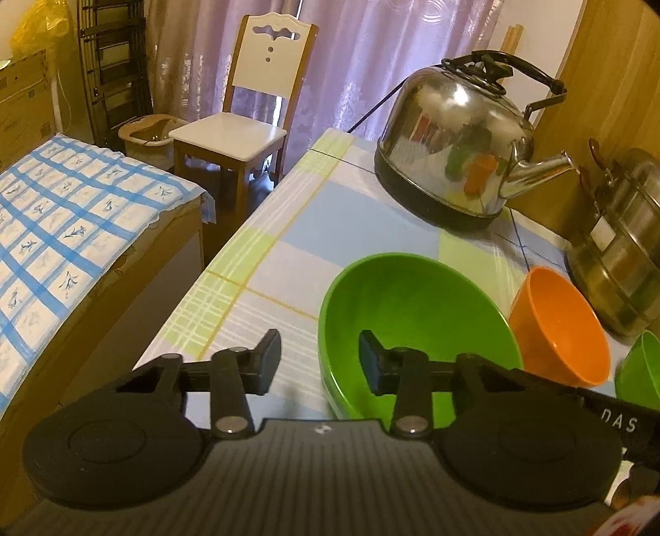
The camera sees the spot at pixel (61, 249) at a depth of 53cm.
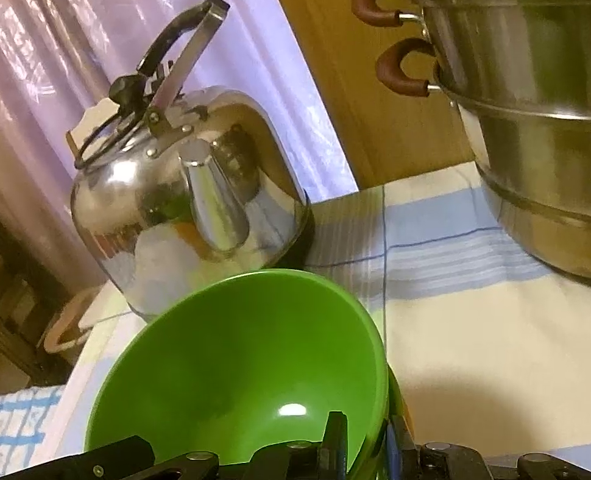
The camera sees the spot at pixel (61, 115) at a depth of 148cm.
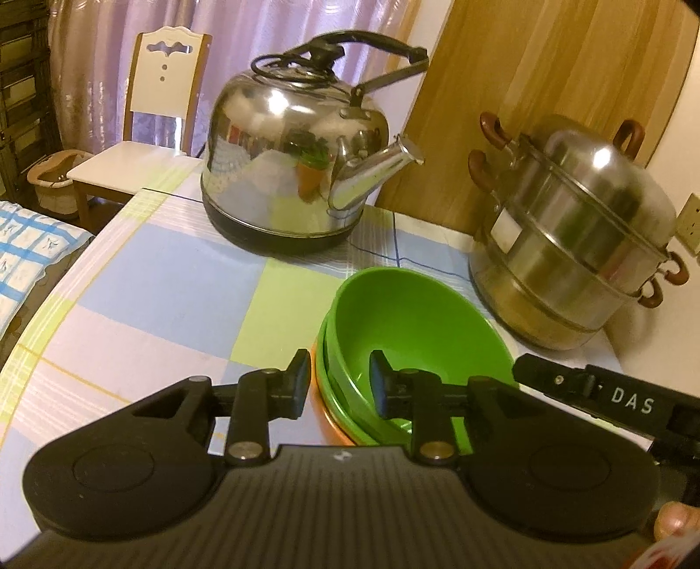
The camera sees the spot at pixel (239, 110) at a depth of 30cm.
